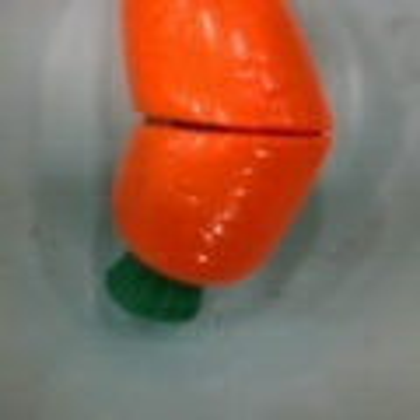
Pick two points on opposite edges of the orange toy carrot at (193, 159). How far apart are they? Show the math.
True size ≈ 3.4 cm
Edges: (122, 155), (318, 166)
Size in the image = sqrt((318 - 122)^2 + (166 - 155)^2) = 196 px
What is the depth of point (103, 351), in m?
0.113
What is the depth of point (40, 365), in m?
0.104
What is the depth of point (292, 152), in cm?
8.5
